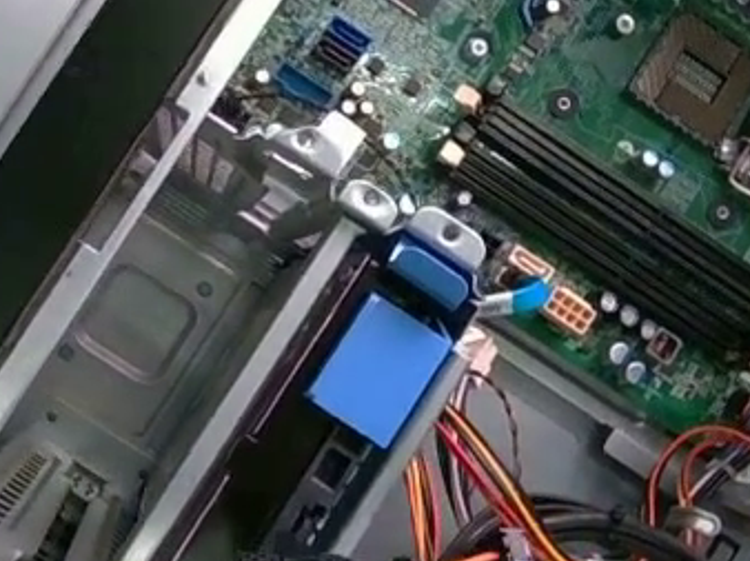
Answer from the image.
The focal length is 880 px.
required jaw opening for the processor chip near <697, 78> - 1.6 inches
